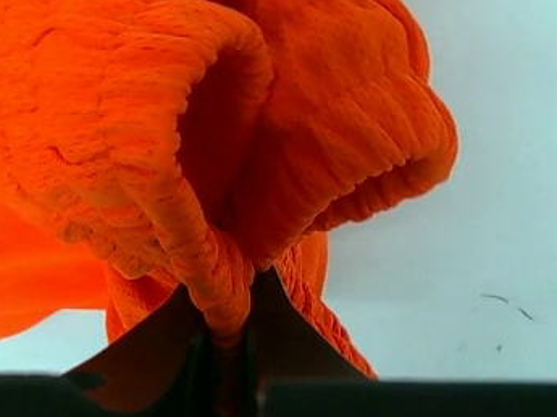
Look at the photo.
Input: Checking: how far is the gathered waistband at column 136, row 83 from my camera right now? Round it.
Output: about 10 centimeters
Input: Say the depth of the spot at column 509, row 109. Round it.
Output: about 29 centimeters
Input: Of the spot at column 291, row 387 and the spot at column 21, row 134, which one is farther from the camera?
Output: the spot at column 21, row 134
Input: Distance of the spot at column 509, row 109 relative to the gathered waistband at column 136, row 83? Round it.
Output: about 23 centimeters
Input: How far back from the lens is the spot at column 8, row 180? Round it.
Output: about 11 centimeters
